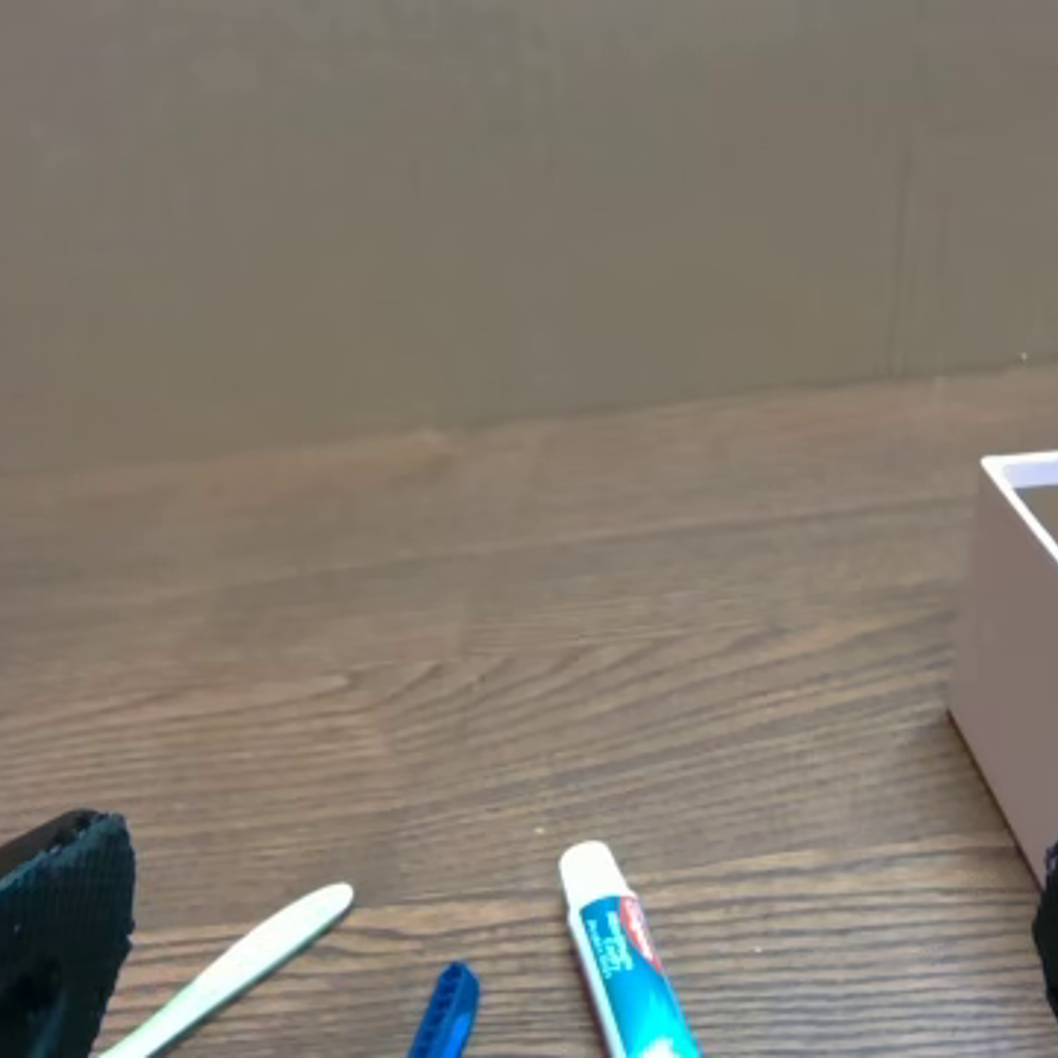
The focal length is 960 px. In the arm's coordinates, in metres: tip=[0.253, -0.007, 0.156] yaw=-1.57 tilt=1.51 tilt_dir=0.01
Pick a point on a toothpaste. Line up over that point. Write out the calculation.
Toothpaste: pixel (633, 1000)
Going straight down, the gripper lands: below the picture
Gap right in the picture ≈ 0.002 m
Gap up in the picture ≈ 0.083 m
Picture right, in the arm's axes = (cos(yaw), sin(yaw)) = (cos(-1.57), sin(-1.57)) = (0.001, -1.000)
Picture up, in the arm's axes = (-sin(yaw), cos(yaw)) = (1.000, 0.001)
Move = gap right × picture right + gap up × picture up = 0.002 × (0.001, -1.000) + 0.083 × (1.000, 0.001) = (0.083, -0.002) m
New position = tip + move = (0.253, -0.007) + (0.083, -0.002) = (0.336, -0.009) m
Length of the move = √(0.083² + (-0.002)²) = 0.083 m
Lined up before the move (within 0.02 m)? 0.083 ≥ 0.02, so no
